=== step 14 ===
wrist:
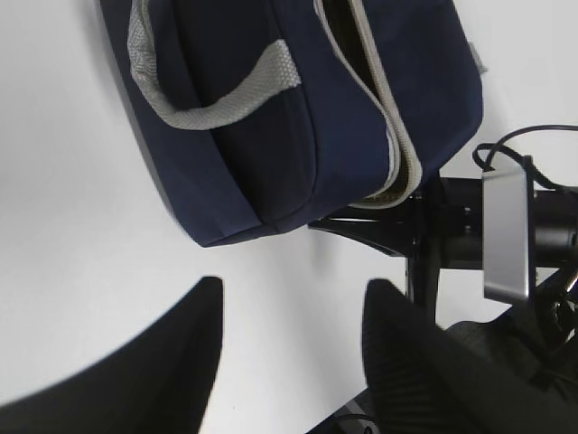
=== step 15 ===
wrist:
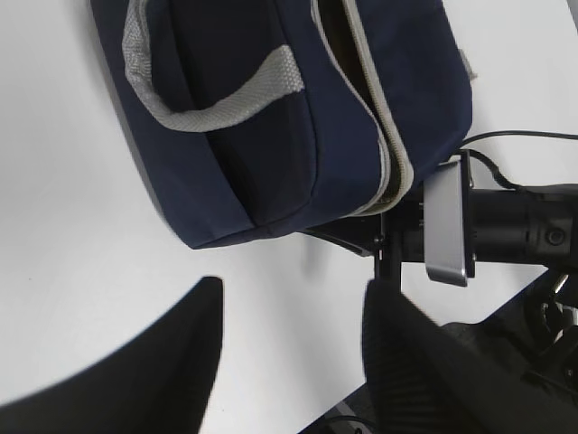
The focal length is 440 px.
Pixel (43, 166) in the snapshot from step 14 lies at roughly 0.341 m from the camera.
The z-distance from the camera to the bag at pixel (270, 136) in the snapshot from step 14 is 0.216 m.
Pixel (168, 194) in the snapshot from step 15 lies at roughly 0.341 m from the camera.
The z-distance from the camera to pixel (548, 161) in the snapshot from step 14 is 0.565 m.
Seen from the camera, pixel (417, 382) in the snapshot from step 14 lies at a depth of 0.080 m.
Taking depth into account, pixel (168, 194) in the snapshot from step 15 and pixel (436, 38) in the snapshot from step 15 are 0.216 m apart.
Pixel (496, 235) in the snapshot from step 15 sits 0.257 m from the camera.
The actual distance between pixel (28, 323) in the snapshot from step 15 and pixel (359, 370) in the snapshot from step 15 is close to 0.285 m.
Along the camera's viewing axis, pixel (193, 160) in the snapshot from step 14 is 0.297 m out.
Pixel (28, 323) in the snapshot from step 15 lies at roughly 0.323 m from the camera.
